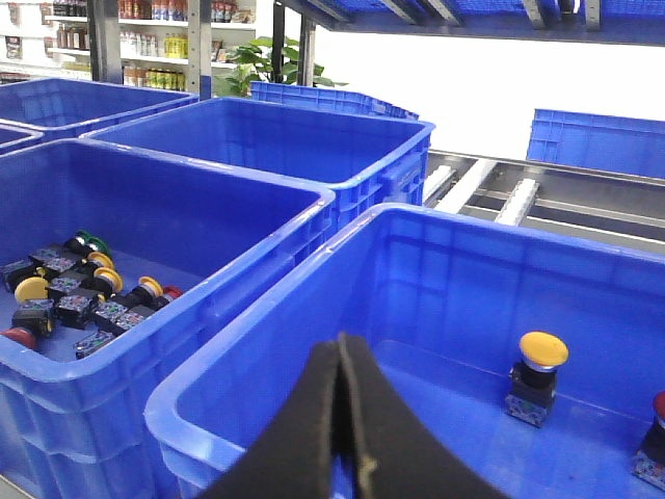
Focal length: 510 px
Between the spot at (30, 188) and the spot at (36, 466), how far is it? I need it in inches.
~17.0 inches.
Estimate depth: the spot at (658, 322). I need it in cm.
~41.9 centimeters.
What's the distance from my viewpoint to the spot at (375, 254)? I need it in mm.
~495 millimeters.
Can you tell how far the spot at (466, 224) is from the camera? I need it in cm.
~46.5 centimeters.
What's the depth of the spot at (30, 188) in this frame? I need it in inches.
~26.5 inches.
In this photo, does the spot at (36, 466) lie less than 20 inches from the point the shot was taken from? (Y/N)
Y.
